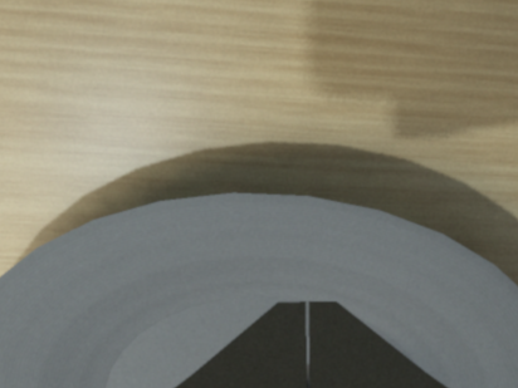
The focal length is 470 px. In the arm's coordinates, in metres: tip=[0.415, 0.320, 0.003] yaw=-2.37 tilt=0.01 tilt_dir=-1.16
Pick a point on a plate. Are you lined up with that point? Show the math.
Plate: pixel (200, 289)
Going straight down, the gripper lands at: (305, 216)
Offset right in the image ≈ -0.038 m
Offset up in the image ≈ -0.037 m
Image right, in the arm's axes = (cos(yaw), sin(yaw)) = (cos(-2.37), sin(-2.37)) = (-0.717, -0.697)
Image up, in the arm's axes = (-sin(yaw), cos(yaw)) = (0.697, -0.717)
Move = offset right * image right + offset up * image up = -0.038 * (-0.717, -0.697) + (-0.037) * (0.697, -0.717) = (0.001, 0.053) m
Goal = tip + move = (0.415, 0.320) + (0.001, 0.053) = (0.416, 0.373) m
Length of the move = sqrt(0.001^2 + 0.053^2) = 0.053 m
Lined up (within 0.02 m)? 0.053 >= 0.02, so no
